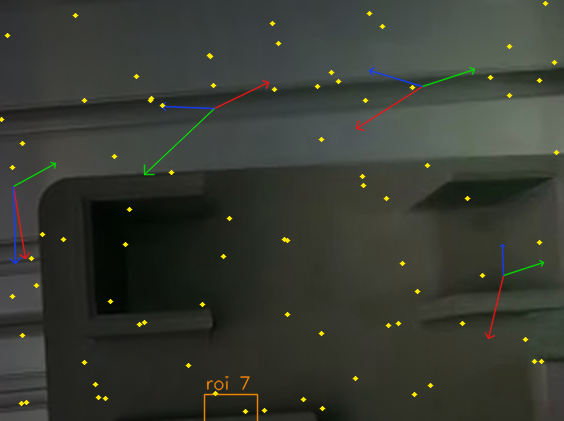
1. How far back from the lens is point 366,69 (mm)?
257 mm
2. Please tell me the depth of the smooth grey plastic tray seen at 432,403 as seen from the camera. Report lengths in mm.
236 mm
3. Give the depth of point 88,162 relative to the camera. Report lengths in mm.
243 mm
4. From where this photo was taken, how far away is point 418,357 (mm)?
238 mm
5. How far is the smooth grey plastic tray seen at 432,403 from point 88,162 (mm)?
124 mm
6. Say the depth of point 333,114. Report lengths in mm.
254 mm
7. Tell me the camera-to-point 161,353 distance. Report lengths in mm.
230 mm
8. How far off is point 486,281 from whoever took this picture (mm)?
244 mm
